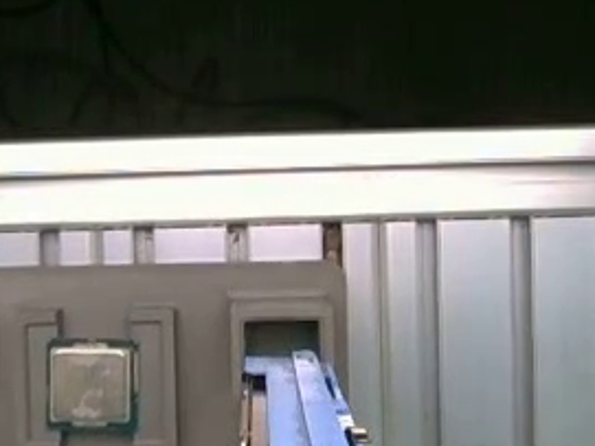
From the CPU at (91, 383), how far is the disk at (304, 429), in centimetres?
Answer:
approx. 18.0cm
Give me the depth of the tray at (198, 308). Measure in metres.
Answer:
approx. 0.355m
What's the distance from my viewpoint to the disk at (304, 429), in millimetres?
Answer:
approx. 185mm
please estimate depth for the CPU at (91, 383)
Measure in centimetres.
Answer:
approx. 34.4cm
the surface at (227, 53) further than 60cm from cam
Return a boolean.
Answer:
true
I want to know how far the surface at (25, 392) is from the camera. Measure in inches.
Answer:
approx. 13.6in
